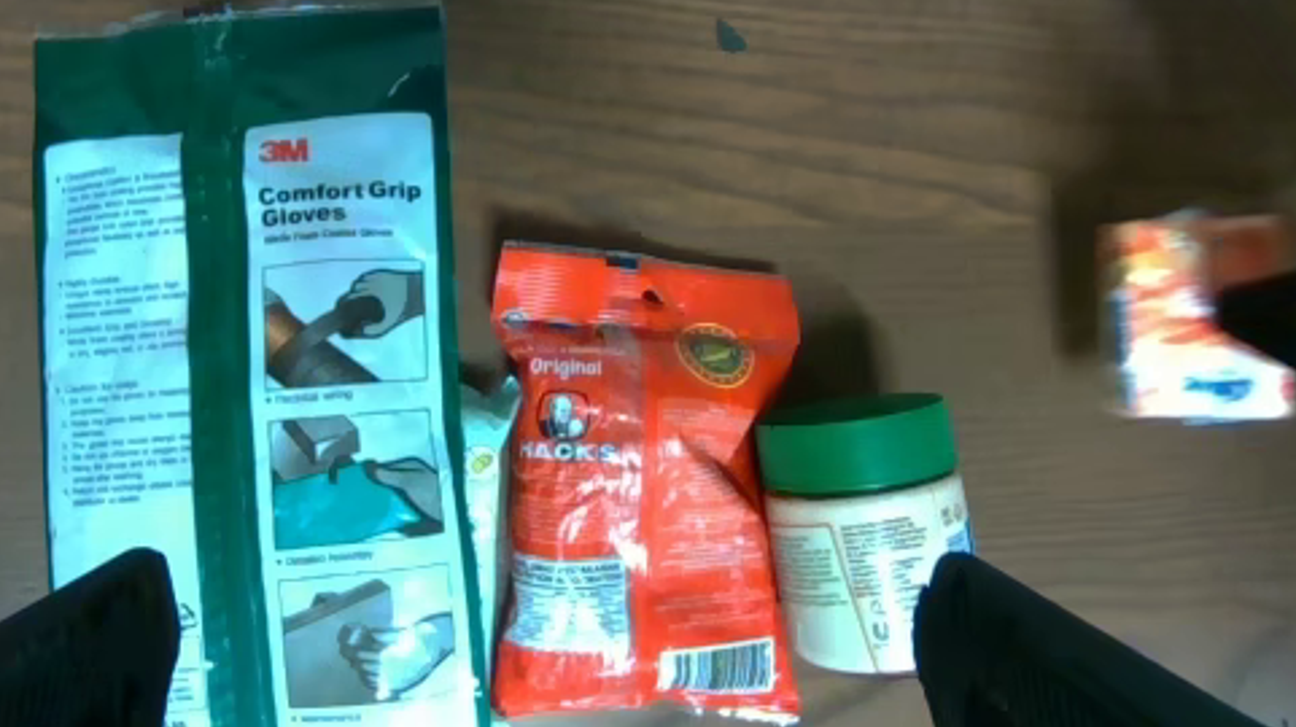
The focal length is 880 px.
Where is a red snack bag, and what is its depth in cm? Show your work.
Position in the image: (650, 343)
Endpoints: (646, 259), (646, 701)
Size in pixels = 701 - 259 = 442 px
Physical size ≈ 15.2 cm
Distance = focal length * physical size / size in pixels = 880 * 15.2 / 442 = 30.3 cm
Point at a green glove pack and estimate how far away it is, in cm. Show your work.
Position in the image: (254, 448)
Endpoints: (47, 412), (456, 382)
Size in pixels = sqrt((456 - 47)^2 + (412 - 382)^2) = 410 px
Physical size ≈ 13.0 cm
Distance = focal length * physical size / size in pixels = 880 * 13.0 / 410 = 27.9 cm
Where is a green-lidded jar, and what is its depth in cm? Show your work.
Position in the image: (860, 453)
Endpoints: (773, 551), (967, 521)
Size in pixels = sqrt((967 - 773)^2 + (551 - 521)^2) = 196 px
Physical size ≈ 6.3 cm
Distance = focal length * physical size / size in pixels = 880 * 6.3 / 196 = 28.3 cm
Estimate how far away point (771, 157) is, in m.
0.351
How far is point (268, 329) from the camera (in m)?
0.270
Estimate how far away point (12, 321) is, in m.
0.288
